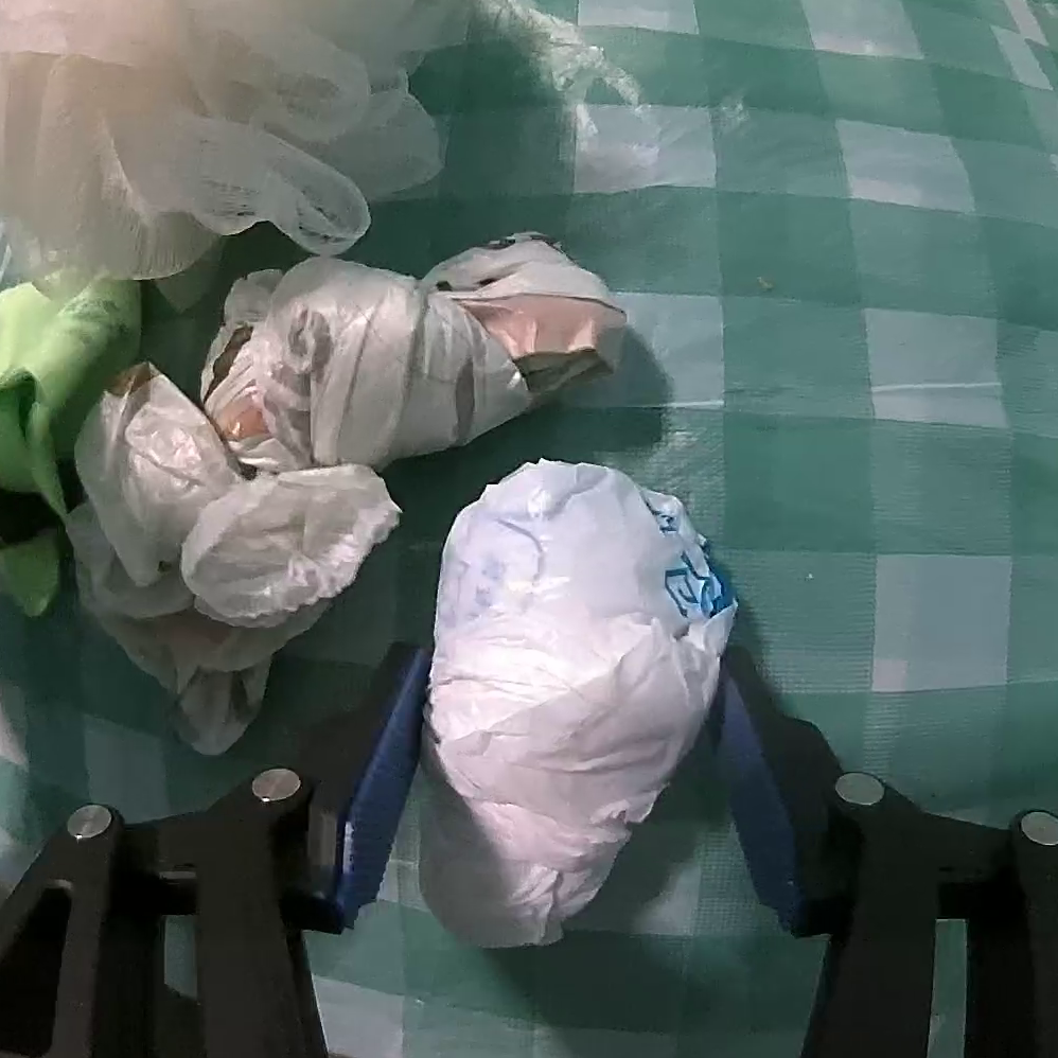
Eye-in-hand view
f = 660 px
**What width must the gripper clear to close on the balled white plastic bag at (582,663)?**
1.8 inches

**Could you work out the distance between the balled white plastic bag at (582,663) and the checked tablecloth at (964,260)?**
5.3 inches

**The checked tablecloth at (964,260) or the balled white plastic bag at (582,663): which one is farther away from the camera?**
The checked tablecloth is the farther one.

